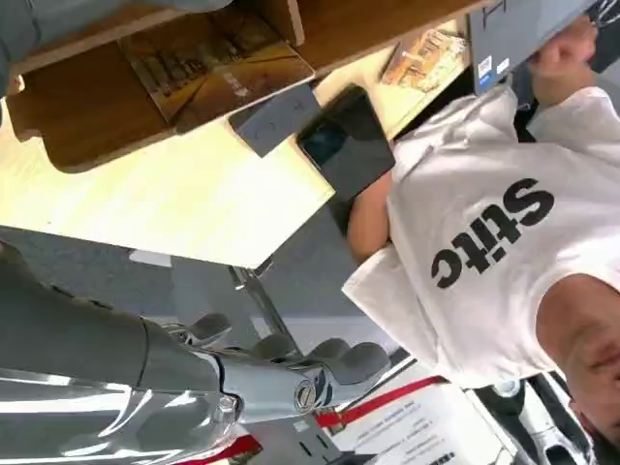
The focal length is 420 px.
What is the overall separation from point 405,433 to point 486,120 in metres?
7.06

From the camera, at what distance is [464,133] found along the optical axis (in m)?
0.73

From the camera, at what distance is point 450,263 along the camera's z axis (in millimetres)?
696

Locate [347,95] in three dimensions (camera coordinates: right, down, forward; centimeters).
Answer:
(3.3, -12.5, 38.5)

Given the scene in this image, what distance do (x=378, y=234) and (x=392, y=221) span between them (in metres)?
0.04

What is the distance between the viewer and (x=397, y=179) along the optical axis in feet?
2.51

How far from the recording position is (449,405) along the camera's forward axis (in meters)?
6.72

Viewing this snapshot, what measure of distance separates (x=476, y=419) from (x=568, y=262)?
693.0 centimetres

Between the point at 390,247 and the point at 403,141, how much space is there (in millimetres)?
201

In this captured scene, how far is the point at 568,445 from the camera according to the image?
143.6 centimetres

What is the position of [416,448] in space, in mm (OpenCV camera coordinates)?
(1659, 3402, 6680)

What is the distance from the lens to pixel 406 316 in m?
0.77

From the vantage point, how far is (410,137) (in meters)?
0.75

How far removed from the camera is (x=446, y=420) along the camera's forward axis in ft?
21.89

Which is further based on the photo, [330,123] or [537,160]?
[537,160]

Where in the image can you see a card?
(221, 60)

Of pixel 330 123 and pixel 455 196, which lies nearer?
pixel 330 123
